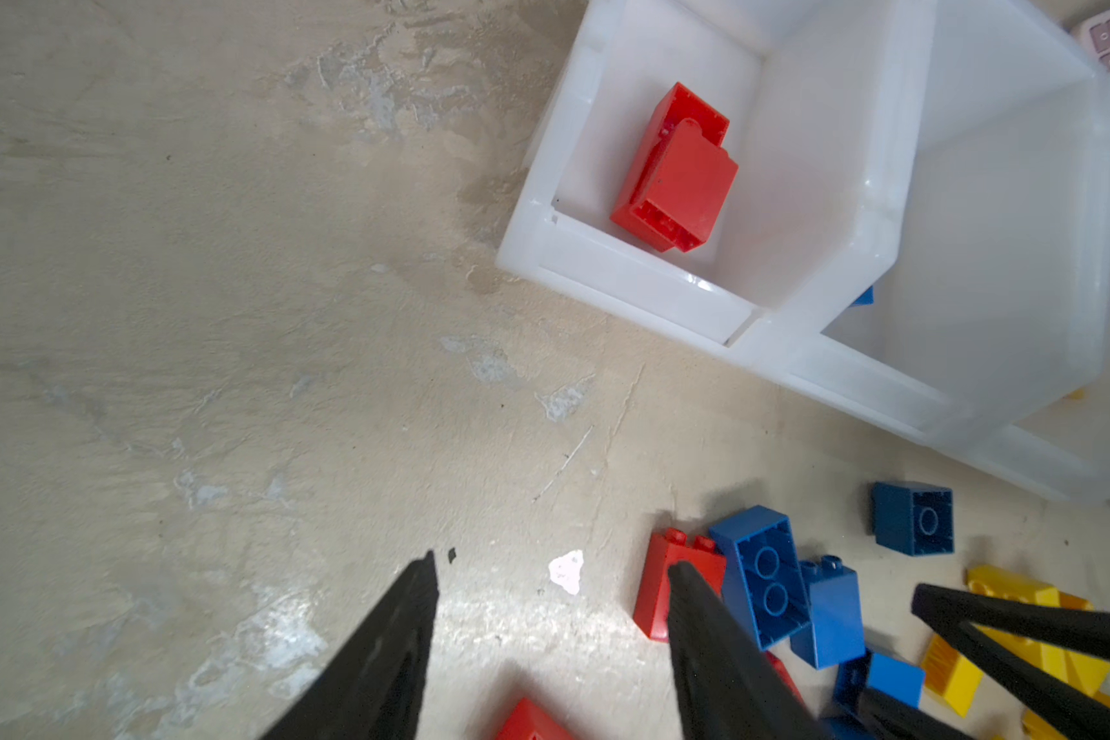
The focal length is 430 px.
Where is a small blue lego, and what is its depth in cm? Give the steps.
Location: (912, 509)
Edges: (873, 518), (952, 518)
Span in the image = 952 - 873 = 79 px
Physical span ≈ 4.1 cm
Depth = focal length · physical span / span in the image = 430 · 4.1 / 79 = 22.3 cm
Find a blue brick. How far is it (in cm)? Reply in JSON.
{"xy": [762, 590], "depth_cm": 19.9}
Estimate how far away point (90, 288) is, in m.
0.155
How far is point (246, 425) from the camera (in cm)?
16.5
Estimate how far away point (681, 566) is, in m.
0.089
